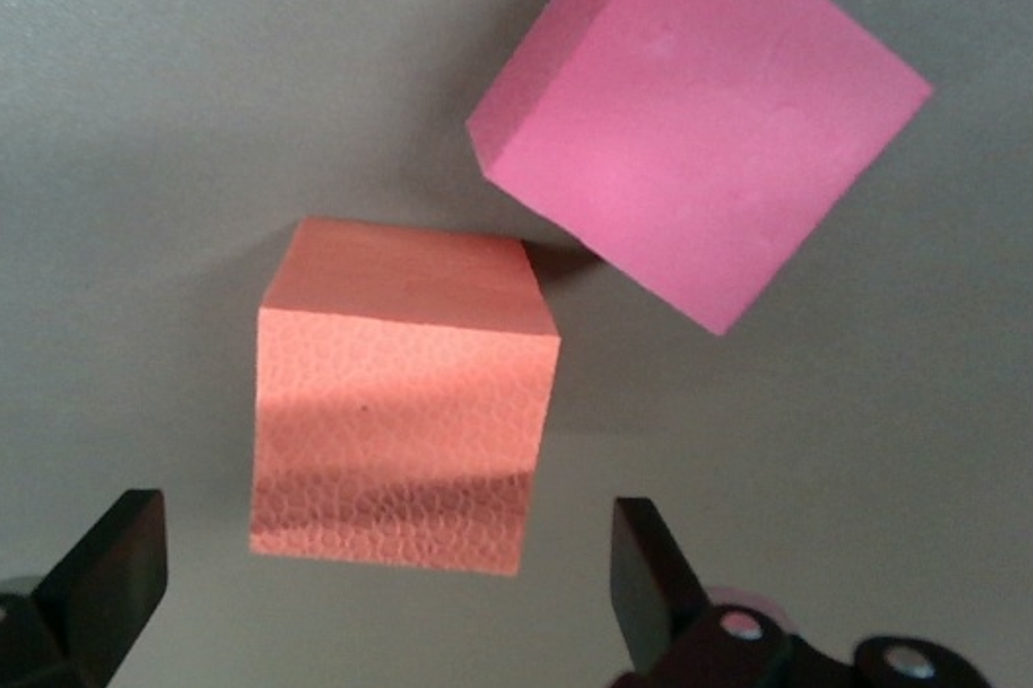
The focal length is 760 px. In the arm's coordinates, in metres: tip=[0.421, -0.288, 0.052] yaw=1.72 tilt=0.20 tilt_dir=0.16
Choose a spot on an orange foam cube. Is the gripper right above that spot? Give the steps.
Orange foam cube: pixel (402, 396)
Spot straight below the gripper: (389, 534)
Offset right in the image ≈ 0.004 m
Offset up in the image ≈ 0.036 m
Image right, in the arm's axes = (cos(yaw), sin(yaw)) = (cos(1.72), sin(1.72)) = (-0.149, 0.989)
Image up, in the arm's axes = (-sin(yaw), cos(yaw)) = (-0.989, -0.149)
Move = offset right × image right + offset up × image up = 0.004 × (-0.149, 0.989) + 0.036 × (-0.989, -0.149) = (-0.036, -0.001) m
New position = tip + move = (0.421, -0.288) + (-0.036, -0.001) = (0.385, -0.289) m
Distance to move = √((-0.036)² + (-0.001)²) = 0.036 m
Lined up (within 0.02 m)? 0.036 ≥ 0.02, so no
